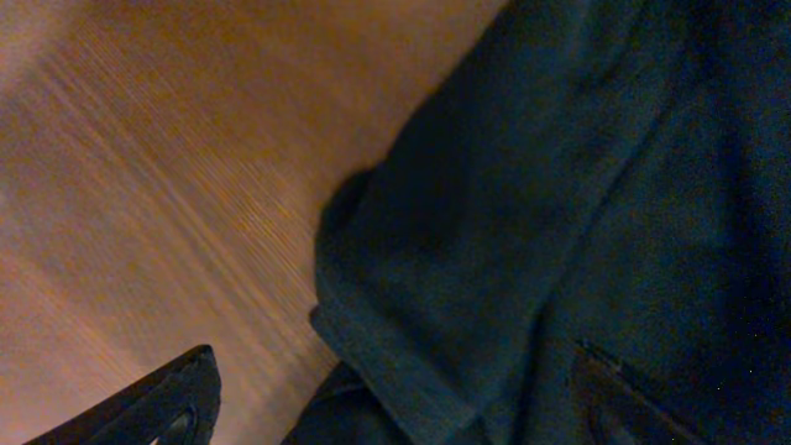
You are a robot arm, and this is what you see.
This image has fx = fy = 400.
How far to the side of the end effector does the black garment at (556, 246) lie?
Right 2.8 inches.

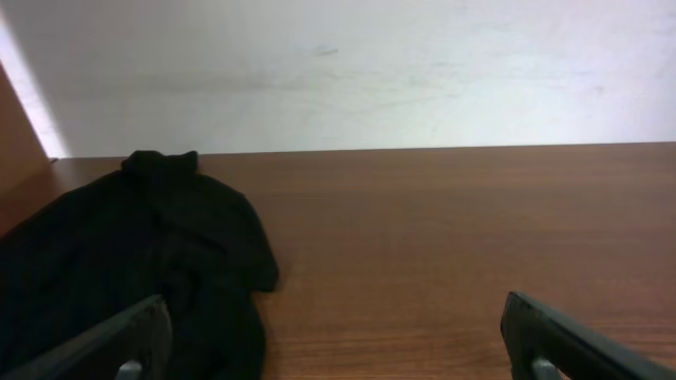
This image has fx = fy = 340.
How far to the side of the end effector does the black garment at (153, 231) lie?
Left 8.3 inches.

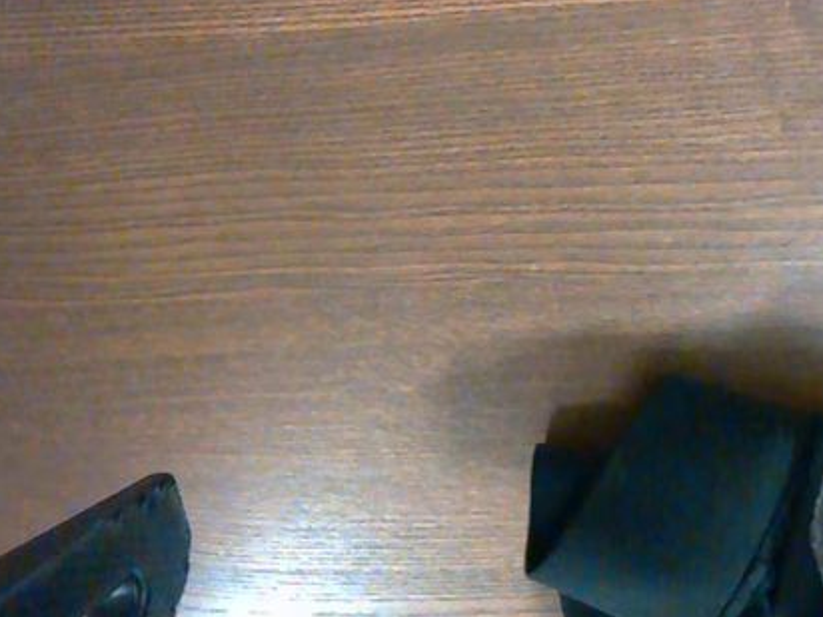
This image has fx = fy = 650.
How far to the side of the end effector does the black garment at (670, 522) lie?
Right 2.4 inches.

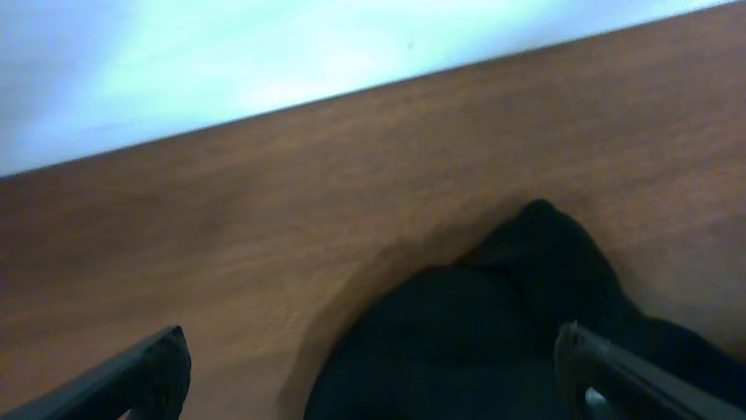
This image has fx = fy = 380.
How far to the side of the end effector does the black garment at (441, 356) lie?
Right 1.6 inches.

